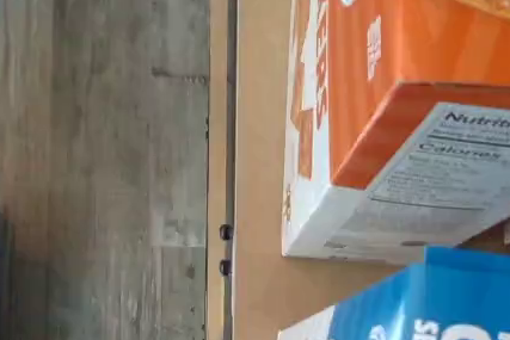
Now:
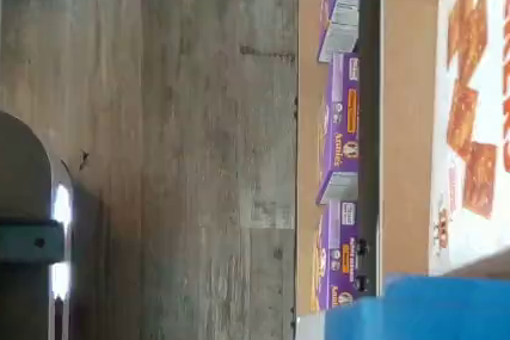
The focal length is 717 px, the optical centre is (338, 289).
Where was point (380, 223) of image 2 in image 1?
[236, 202]
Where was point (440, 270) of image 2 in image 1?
[287, 243]
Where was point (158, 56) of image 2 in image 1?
[68, 76]
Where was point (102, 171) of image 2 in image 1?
[7, 188]
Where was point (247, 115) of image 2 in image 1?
[159, 135]
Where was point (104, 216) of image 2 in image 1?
[8, 234]
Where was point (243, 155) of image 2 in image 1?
[154, 174]
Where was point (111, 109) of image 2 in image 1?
[18, 126]
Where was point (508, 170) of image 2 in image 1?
[318, 127]
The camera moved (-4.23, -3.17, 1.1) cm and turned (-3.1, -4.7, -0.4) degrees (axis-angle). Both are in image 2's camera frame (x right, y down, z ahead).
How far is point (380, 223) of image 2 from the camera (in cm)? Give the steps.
Same point in image 1: (236, 202)
Lens distortion: small
Without the rotation = (236, 202) rotated by (3.1, 4.7, 0.4) degrees = (296, 163)
Disparity in x = 296 - 380 = -84 px
Pixels from centre = 296 - 338 = -42 px
Depth = (focal length * move right - pixels from centre * move ahead) / disparity = (717 * (-4.23) - (-42) * 1.1) / (-84) = (-3032.91 - (-46.2)) / (-84) = -2986.71 / (-84) = 35.6 cm
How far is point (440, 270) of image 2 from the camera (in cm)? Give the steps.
Same point in image 1: (287, 243)
Lens distortion: small
Without the rotation = (287, 243) rotated by (3.1, 4.7, 0.4) degrees = (346, 204)
Disparity in x = 346 - 440 = -94 px
Pixels from centre = 346 - 338 = 8 px
Depth = (focal length * move right - pixels from centre * move ahead) / disparity = (717 * (-4.23) - 8 * 1.1) / (-94) = (-3032.91 - 8.8) / (-94) = -3041.71 / (-94) = 32.4 cm
